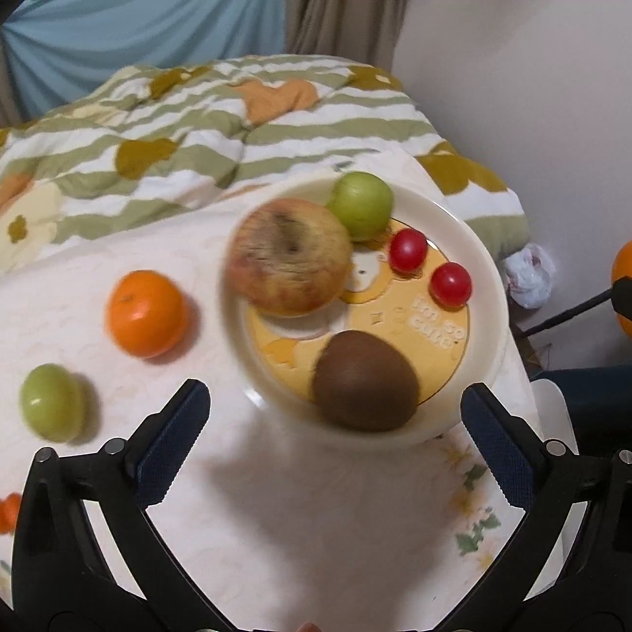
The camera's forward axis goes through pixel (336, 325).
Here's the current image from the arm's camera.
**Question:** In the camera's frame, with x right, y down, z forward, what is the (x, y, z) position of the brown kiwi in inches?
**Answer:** (0.6, 1.7, 5.7)

